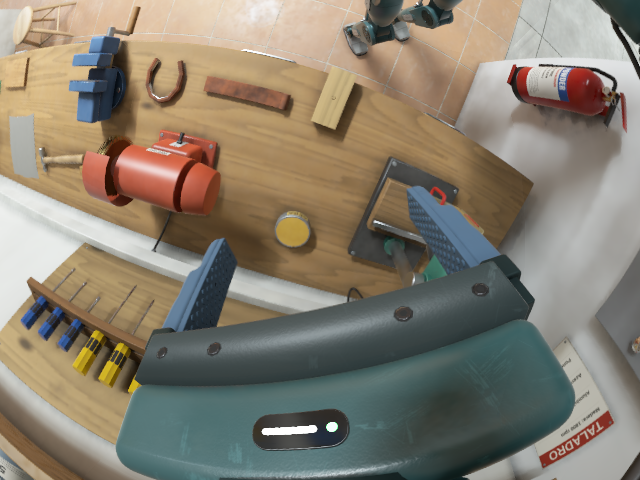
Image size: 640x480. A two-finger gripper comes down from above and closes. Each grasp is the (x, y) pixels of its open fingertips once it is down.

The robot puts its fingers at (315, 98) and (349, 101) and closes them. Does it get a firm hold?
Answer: Yes

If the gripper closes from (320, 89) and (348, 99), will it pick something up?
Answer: Yes

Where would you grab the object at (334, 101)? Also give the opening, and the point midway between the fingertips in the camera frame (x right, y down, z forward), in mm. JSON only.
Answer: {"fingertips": [[317, 91], [348, 103]], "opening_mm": 80, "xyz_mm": [31, -335, 552]}

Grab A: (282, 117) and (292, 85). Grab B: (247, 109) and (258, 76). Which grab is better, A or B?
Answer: B

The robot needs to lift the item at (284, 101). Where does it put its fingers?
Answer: [[241, 104], [248, 79]]

